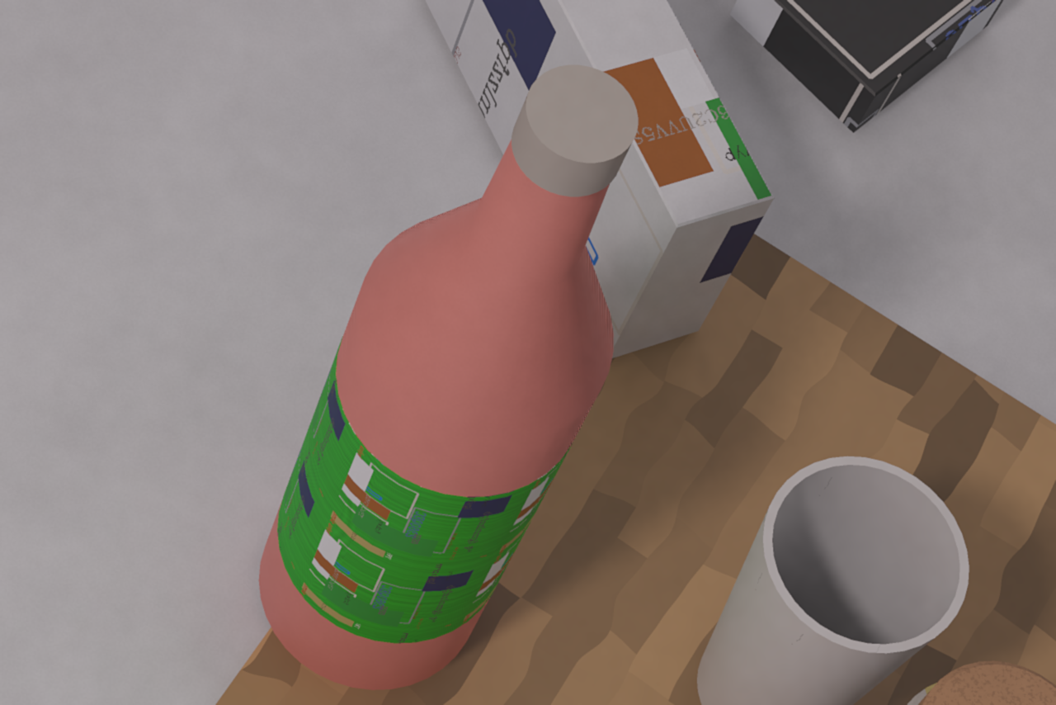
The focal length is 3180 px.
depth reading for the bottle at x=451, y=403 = 897 millimetres
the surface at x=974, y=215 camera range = 1215 millimetres
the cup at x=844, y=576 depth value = 1066 millimetres
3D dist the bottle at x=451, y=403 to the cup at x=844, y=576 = 221 millimetres
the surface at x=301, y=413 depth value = 1109 millimetres
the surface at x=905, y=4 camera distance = 1221 millimetres
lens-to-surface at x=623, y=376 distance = 1143 millimetres
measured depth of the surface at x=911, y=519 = 1027 millimetres
